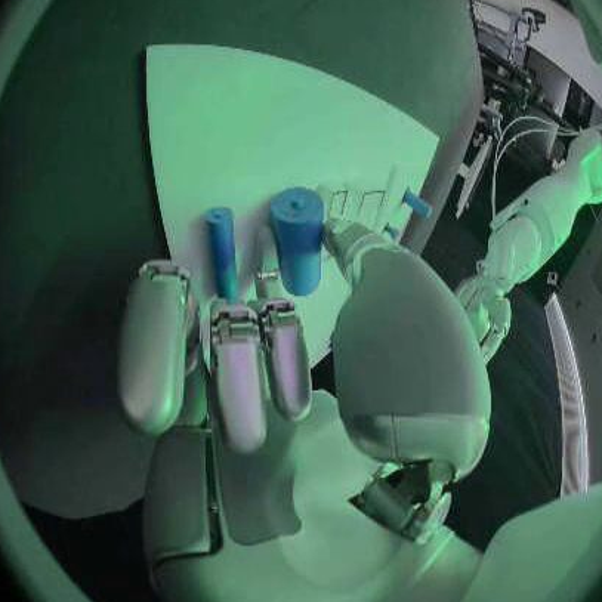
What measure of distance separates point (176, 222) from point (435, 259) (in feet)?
6.204

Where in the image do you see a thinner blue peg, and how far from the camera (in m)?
(222, 250), 0.098 m

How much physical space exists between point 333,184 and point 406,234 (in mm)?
313

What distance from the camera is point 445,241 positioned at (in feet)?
4.910

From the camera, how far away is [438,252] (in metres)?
1.488

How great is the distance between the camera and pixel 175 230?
8.8 centimetres

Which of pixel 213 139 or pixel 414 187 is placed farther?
pixel 414 187

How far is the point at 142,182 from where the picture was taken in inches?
2.65

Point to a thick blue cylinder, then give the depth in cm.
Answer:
[298,240], 12.0 cm

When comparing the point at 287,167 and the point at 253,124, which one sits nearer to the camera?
the point at 253,124

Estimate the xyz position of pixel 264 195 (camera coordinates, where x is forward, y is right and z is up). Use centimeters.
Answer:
(11.5, -2.4, 5.2)

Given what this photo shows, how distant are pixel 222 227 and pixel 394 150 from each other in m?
0.198

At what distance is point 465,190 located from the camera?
3.289ft

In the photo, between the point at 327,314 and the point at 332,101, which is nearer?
the point at 332,101

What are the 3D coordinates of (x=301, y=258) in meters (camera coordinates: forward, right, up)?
(0.129, 0.000, 0.023)

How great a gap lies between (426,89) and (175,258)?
29.4 centimetres

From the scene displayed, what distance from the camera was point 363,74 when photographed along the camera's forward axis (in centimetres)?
10.2

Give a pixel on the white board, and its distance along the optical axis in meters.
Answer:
[289,126], 0.097 meters

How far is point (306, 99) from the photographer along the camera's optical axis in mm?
93

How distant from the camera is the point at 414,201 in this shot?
0.229 metres
